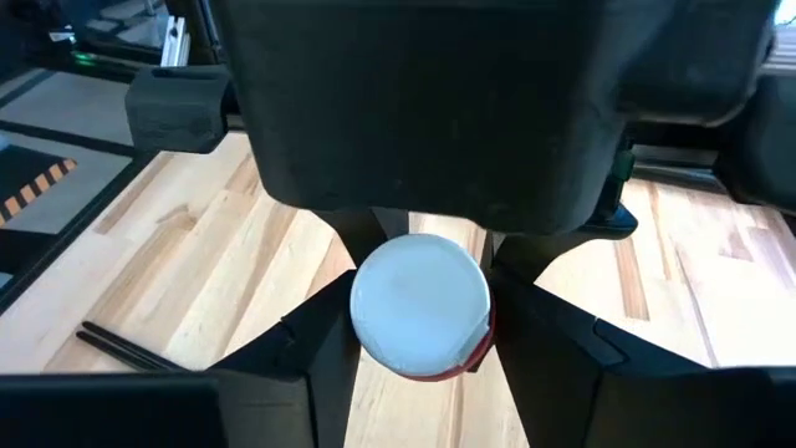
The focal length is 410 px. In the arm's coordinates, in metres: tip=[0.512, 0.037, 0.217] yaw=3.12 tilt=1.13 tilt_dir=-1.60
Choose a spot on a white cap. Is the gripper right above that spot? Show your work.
White cap: at (421, 290)
Spot straight below the gripper: below the picture
Gap right in the picture ~ -0.007 m
Gap up in the picture ~ -0.016 m (measured parallel to the ground, though from here the point appears above the landing spot)
Picture right, in the arm's axes = (cos(yaw), sin(yaw)) = (cos(3.12), sin(3.12)) = (-1.000, 0.022)
Picture up, in the arm's axes = (-sin(yaw), cos(yaw)) = (-0.022, -1.000)
Move = gap right * picture right + gap up * picture up = -0.007 * (-1.000, 0.022) + (-0.016) * (-0.022, -1.000) = (0.007, 0.016) m
New position = tip + move = (0.512, 0.037) + (0.007, 0.016) = (0.519, 0.053) m
Length of the move = sqrt(0.007**2 + 0.016**2) = 0.017 m
Lined up (within 0.02 m)? 0.017 < 0.02, so yes
